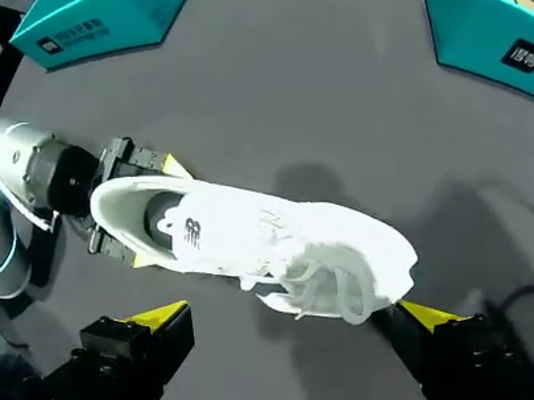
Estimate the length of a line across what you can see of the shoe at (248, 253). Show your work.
Actual span ≈ 7.7 cm
Edge pixels: (243, 287), (260, 192)
Span in the image = √((260 - 243)² + (287 - 192)²) = 97 px
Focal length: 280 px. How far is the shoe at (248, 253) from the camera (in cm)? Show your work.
Depth = focal length · actual span / span in the image = 280 · 7.7 / 97 = 22.2 cm
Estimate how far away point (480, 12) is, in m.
0.190
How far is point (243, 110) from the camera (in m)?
0.317
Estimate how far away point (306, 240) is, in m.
0.207
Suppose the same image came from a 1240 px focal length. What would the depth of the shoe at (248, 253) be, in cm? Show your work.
Depth = focal length · actual span / span in the image = 1240 · 7.7 / 97 = 98.4 cm
